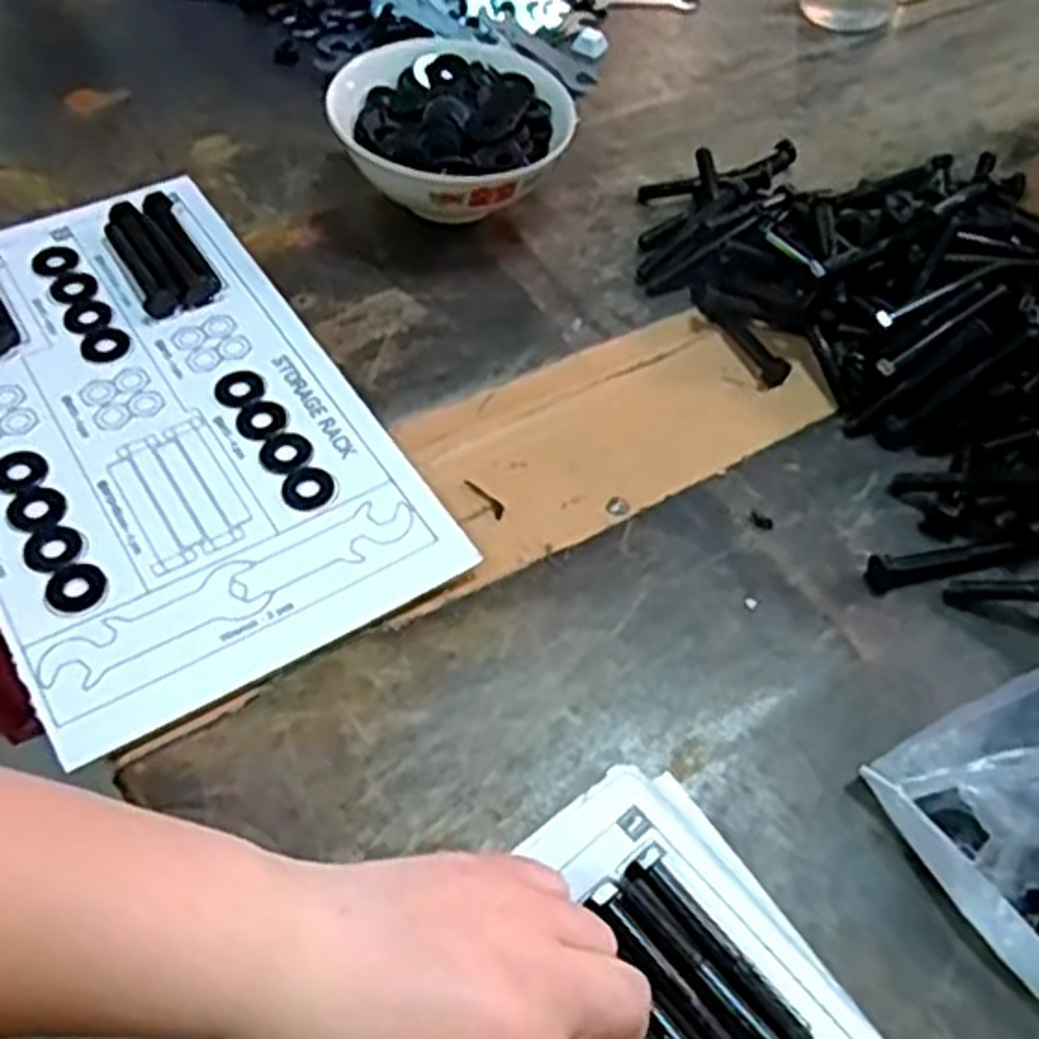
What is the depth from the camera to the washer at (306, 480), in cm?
47.9
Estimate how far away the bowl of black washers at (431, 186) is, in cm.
61.5
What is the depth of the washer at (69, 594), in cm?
43.9
